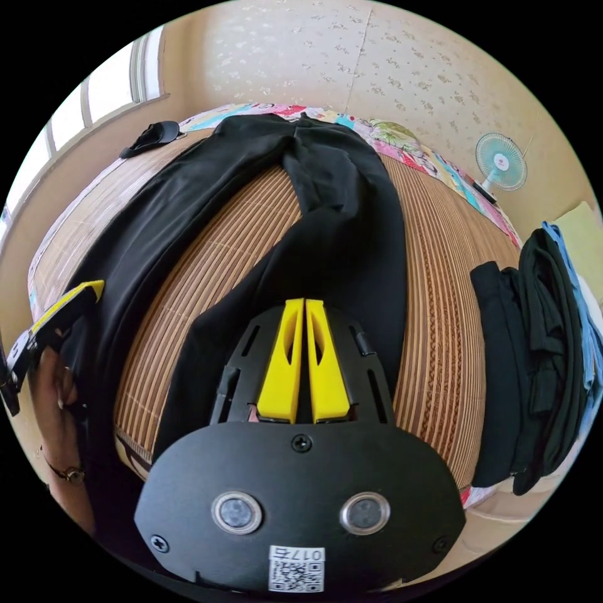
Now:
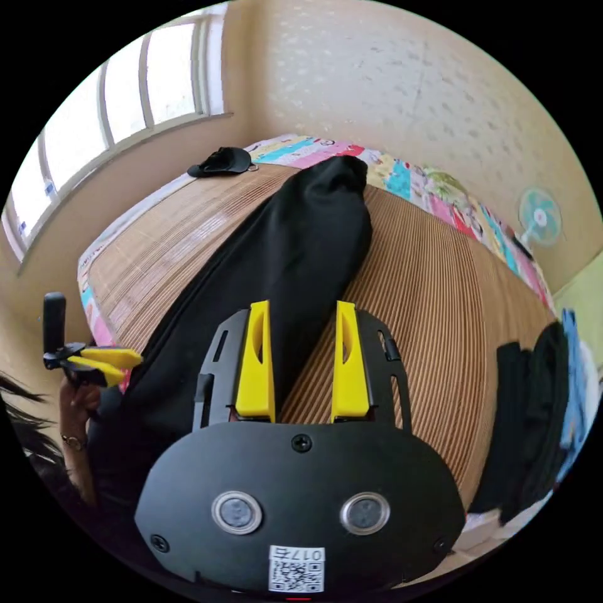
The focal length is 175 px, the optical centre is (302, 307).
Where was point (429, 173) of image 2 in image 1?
[375, 123]
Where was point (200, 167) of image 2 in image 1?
[131, 148]
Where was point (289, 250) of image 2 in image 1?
[193, 185]
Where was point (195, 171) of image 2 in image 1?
[125, 153]
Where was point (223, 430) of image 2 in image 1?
on the gripper
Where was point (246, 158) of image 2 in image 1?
[175, 128]
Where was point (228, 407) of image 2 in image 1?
on the gripper
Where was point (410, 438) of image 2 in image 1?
on the gripper
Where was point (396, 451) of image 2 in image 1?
on the gripper
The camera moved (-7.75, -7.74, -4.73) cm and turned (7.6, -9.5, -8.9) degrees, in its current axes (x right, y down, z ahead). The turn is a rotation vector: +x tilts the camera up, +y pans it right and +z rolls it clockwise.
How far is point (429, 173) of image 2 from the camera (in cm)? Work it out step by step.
Match in image 1: (375, 123)
Lens distortion: too large to triangulate
Depth by eye ~ 67.3 cm
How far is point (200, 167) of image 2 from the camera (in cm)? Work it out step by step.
Match in image 1: (131, 148)
Lens distortion: too large to triangulate
Depth by eye ~ 52.4 cm
